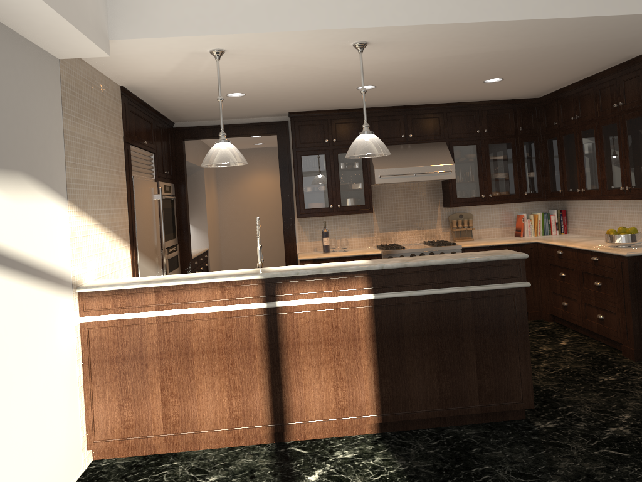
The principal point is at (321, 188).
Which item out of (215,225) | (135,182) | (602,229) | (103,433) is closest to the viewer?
(103,433)

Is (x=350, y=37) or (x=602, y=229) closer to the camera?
(x=350, y=37)

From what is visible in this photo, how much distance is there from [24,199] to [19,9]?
0.92 meters

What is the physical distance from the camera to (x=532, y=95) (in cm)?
649

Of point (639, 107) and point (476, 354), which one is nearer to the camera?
point (476, 354)

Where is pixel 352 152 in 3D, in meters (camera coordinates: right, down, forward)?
(0.21, -0.25, 3.74)

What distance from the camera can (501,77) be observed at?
17.5 ft

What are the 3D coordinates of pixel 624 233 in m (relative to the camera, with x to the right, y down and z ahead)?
(2.76, 0.41, 5.04)

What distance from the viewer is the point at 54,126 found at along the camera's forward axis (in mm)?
3238

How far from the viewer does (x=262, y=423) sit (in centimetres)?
347

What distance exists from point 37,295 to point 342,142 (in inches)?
166

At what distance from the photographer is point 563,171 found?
627 centimetres

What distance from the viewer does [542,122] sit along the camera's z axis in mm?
6701

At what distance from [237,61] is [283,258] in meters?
6.61

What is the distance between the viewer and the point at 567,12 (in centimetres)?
357

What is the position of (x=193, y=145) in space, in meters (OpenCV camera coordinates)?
(-1.81, -0.61, 7.86)

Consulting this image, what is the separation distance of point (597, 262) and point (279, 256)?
6167 millimetres

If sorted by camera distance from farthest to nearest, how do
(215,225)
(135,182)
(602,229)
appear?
(215,225)
(602,229)
(135,182)

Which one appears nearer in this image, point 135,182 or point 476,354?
point 476,354

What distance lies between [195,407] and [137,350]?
505 mm

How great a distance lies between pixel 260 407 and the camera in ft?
11.4

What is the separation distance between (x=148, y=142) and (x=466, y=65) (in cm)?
309

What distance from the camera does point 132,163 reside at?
16.1 ft
